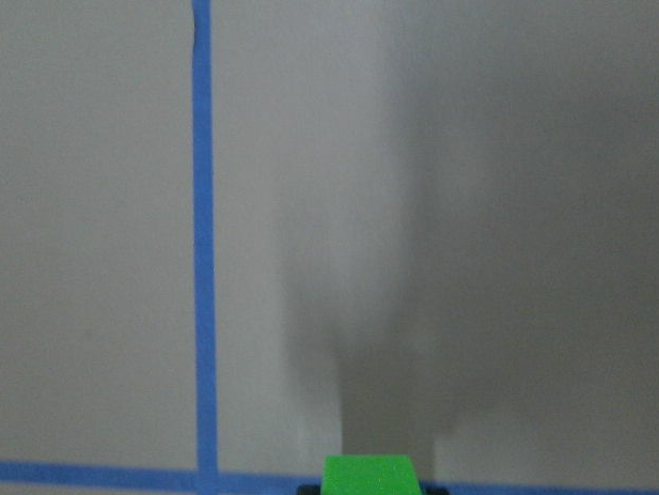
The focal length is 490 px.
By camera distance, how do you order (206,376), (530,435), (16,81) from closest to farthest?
(530,435) → (206,376) → (16,81)

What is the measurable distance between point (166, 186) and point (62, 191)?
2.21 inches

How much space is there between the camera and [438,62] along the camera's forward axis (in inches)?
8.51

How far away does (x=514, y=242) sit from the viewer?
20.6cm

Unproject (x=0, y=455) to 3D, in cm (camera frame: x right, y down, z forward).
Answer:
(-16.3, 10.3, 24.4)

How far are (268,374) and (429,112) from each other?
137 millimetres

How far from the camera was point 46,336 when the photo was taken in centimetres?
24.3

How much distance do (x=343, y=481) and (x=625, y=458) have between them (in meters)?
0.120

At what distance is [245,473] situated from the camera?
8.76 inches

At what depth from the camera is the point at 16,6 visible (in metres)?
0.260

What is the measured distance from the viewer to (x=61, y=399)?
0.243 meters

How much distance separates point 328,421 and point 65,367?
131 mm

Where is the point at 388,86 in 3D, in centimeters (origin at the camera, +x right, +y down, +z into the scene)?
(2.6, -7.2, 22.0)

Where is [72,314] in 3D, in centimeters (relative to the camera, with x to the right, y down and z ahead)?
(-12.6, 3.3, 24.2)

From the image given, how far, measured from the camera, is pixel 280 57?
0.755 feet

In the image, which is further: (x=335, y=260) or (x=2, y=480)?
(x=2, y=480)

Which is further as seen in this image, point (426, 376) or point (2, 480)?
point (2, 480)

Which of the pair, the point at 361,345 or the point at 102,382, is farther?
the point at 102,382

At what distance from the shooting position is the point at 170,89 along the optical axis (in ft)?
0.786

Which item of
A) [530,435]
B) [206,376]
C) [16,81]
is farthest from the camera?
[16,81]

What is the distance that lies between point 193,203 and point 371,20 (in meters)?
0.117

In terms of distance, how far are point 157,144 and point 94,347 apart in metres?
0.102

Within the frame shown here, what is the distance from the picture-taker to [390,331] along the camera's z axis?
21.6 cm
